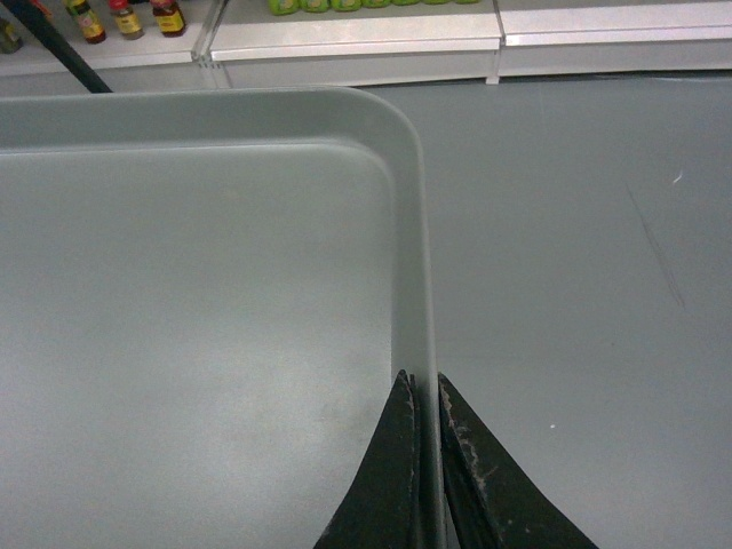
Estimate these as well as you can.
Question: Tell me the distance from the viewpoint to point (x=323, y=134).
Answer: Around 14.8 cm

Question: What is the depth value of the tray at (x=196, y=287)?
Answer: Around 12.5 cm

Question: Need to know the nearer one: point (x=259, y=268) or point (x=260, y=437).
Answer: Point (x=260, y=437)

Question: I'd like the distance from the camera to point (x=185, y=187).
Answer: Around 14.4 cm

Question: please estimate depth for point (x=485, y=94)
Answer: Around 143.5 cm

Question: At what distance from the camera does point (x=157, y=421) appear?
Answer: Around 10.6 cm

Question: Can you tell how far point (x=371, y=374) is from the camera?
Answer: Around 10.7 cm

Question: How far off is point (x=260, y=437) from the tray at (x=196, y=287)?
Answer: Around 4.6 cm

